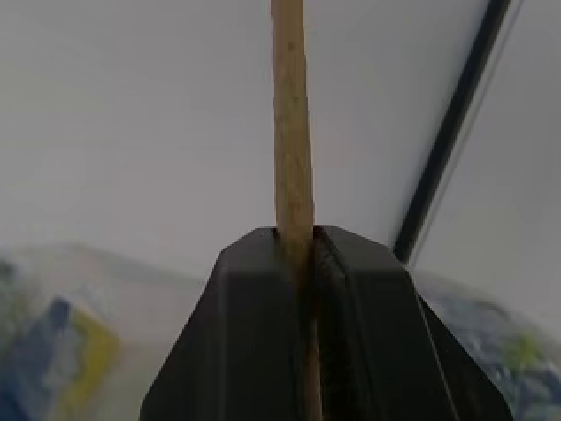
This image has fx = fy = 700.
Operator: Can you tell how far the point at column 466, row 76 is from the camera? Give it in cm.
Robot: 79.6
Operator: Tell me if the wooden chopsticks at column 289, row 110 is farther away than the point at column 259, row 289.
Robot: Yes
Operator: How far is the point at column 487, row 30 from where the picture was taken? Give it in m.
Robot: 0.776
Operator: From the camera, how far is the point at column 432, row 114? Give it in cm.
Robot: 80.1
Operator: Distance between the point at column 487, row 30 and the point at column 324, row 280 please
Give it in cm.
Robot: 75.6
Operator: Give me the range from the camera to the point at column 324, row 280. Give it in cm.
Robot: 8.2
